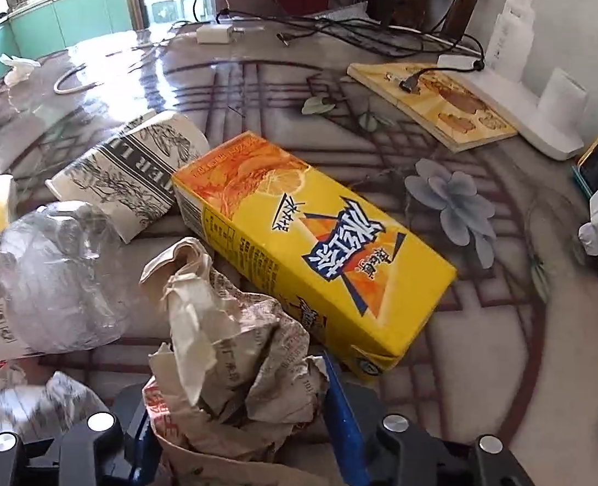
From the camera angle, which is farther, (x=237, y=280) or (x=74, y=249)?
(x=237, y=280)

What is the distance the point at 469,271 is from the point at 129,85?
353 millimetres

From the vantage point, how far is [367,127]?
0.868 ft

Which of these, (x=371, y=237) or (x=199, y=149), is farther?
(x=199, y=149)

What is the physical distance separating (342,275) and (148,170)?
0.413ft

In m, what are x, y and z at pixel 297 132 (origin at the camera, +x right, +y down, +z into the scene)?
(0.001, -0.084, 0.250)

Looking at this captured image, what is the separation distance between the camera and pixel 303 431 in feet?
0.411

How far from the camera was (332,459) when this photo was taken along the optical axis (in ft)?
0.390

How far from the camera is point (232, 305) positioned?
91mm

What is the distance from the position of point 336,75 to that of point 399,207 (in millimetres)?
192

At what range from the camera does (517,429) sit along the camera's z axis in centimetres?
12.8

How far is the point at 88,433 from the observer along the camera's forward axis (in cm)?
5.9

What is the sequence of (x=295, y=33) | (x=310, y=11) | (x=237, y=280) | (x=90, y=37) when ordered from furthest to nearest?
(x=90, y=37), (x=310, y=11), (x=295, y=33), (x=237, y=280)

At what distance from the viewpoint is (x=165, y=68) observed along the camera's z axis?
12.77 inches

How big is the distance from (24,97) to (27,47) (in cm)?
252.1

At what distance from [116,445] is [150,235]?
13.7 centimetres

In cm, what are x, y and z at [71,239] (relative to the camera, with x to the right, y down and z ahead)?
(-7.9, -0.3, 9.9)

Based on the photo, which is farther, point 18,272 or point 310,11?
point 310,11

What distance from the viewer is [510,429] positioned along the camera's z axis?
12.8cm

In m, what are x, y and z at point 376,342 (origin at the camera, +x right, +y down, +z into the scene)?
(0.028, 0.035, 0.115)

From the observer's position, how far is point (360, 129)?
26.1 cm

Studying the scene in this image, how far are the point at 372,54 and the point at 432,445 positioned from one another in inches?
16.96

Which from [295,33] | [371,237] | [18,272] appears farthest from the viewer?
[295,33]
